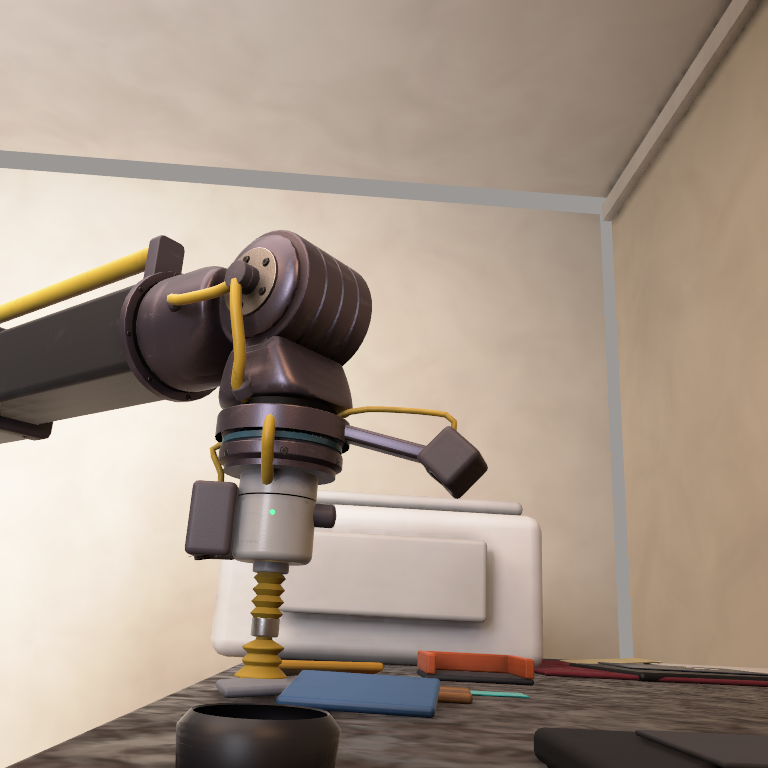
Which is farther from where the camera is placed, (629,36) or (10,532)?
(10,532)

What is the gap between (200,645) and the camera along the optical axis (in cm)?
277.2

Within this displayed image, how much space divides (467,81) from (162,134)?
1.277m

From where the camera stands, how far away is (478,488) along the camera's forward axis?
301.9 cm

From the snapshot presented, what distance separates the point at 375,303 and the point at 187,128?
1.053m

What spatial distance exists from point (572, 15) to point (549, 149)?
69.7cm

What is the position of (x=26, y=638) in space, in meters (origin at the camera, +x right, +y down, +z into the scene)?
(-1.331, 0.948, 2.744)

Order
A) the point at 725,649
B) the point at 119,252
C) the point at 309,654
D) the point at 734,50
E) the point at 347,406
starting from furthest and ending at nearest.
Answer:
the point at 119,252 → the point at 734,50 → the point at 725,649 → the point at 309,654 → the point at 347,406

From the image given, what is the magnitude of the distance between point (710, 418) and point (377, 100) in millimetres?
1643

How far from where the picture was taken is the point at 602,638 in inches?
112.88

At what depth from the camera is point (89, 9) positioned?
2.426 m

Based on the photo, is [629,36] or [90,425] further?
[90,425]

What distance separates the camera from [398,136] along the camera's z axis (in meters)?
2.976

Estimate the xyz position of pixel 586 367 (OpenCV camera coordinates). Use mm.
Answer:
(882, -72, 3210)

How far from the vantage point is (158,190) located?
3350mm

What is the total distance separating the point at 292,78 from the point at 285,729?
270.3 cm

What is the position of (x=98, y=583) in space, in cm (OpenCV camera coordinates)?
(-109.2, 76.3, 281.8)

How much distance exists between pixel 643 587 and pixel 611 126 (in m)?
1.744

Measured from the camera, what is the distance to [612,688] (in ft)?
3.377

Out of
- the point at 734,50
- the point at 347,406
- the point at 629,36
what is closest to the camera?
the point at 347,406

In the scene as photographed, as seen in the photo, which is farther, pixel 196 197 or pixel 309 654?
pixel 196 197

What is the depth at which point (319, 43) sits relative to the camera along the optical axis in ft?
8.258

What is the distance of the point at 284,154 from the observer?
313.0cm
